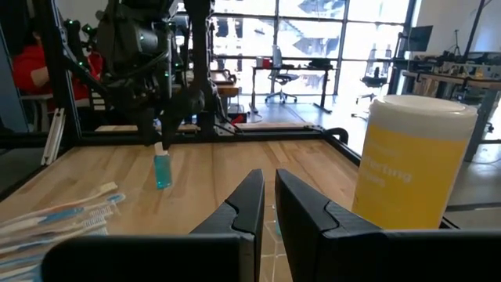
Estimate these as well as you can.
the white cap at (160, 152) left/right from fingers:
Left: 0.180 metres.
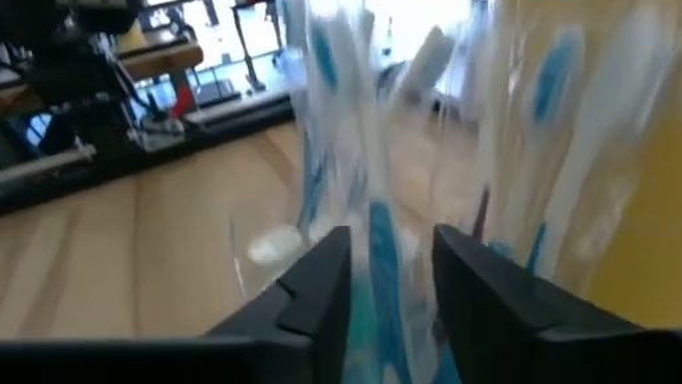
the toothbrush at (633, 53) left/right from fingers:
Right: 0.056 metres.
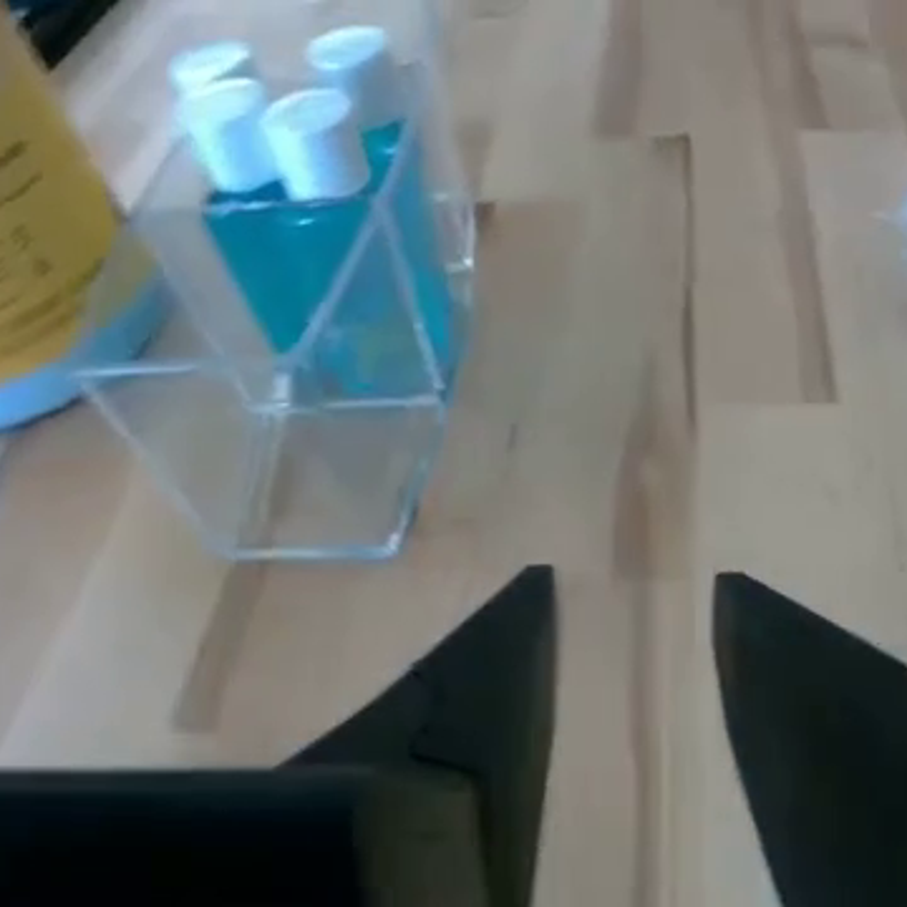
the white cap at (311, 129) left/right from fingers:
Left: 0.071 metres.
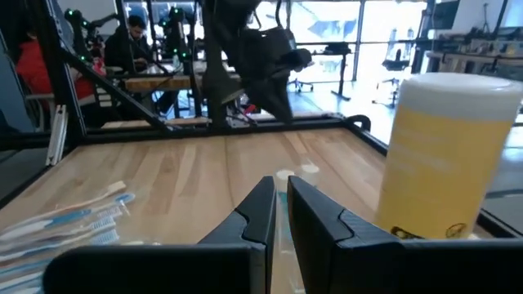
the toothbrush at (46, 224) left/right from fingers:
Left: 0.326 metres.
